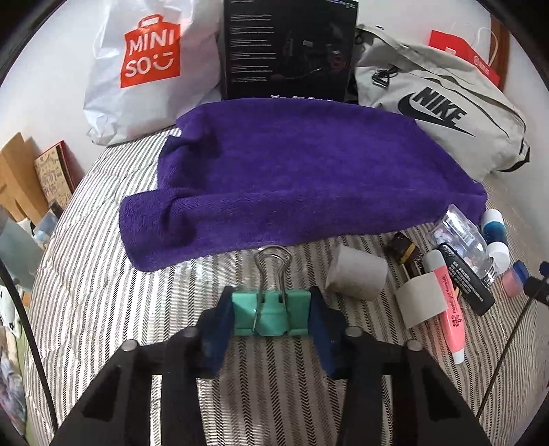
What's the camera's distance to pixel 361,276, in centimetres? Its depth is about 10.6 centimetres.
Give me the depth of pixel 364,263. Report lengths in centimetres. Depth: 10.8 centimetres.
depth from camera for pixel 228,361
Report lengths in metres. Roughly 0.100 metres from the viewpoint.
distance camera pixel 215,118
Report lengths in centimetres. Its depth is about 23.2 centimetres.
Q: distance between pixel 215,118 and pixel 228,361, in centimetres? Straight line: 26.1 centimetres.
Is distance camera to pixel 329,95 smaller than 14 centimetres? No
